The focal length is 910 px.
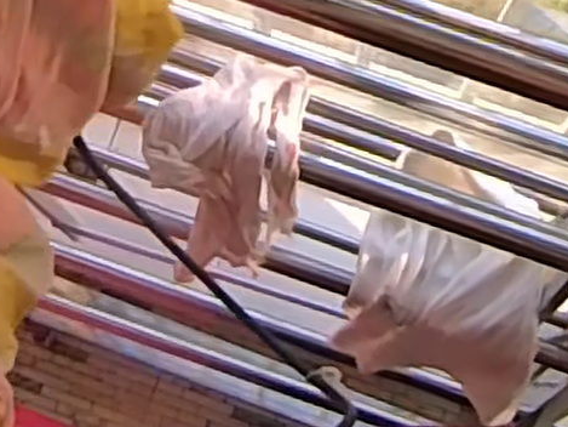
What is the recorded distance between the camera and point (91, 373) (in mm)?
1307

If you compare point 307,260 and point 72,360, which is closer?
point 307,260

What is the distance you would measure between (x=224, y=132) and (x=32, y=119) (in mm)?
271

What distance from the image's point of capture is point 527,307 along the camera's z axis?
0.605 m

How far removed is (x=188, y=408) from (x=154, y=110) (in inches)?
34.15

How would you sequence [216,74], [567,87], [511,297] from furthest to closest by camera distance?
1. [511,297]
2. [216,74]
3. [567,87]

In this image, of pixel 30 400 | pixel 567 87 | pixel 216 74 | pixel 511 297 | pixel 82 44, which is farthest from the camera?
pixel 30 400

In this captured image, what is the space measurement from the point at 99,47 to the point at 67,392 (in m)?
1.132

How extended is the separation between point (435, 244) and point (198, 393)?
0.754m

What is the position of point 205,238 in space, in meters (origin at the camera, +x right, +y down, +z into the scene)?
(-0.051, 0.016, 0.590)

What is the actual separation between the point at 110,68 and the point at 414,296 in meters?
0.414

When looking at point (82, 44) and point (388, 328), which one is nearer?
point (82, 44)

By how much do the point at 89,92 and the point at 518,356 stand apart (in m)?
0.440

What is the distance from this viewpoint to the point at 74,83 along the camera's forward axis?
243mm

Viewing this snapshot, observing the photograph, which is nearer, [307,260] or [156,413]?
[307,260]

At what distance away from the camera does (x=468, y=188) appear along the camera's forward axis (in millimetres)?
658

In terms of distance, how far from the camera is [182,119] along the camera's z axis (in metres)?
0.517

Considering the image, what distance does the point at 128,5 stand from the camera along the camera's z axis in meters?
0.233

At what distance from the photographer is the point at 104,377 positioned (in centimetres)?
131.4

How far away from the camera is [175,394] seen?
4.323 feet

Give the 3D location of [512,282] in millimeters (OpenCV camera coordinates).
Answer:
(156, 47, 617)

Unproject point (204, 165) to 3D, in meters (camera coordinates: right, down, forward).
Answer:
(-0.046, -0.027, 0.524)

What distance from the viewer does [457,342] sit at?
2.050 feet
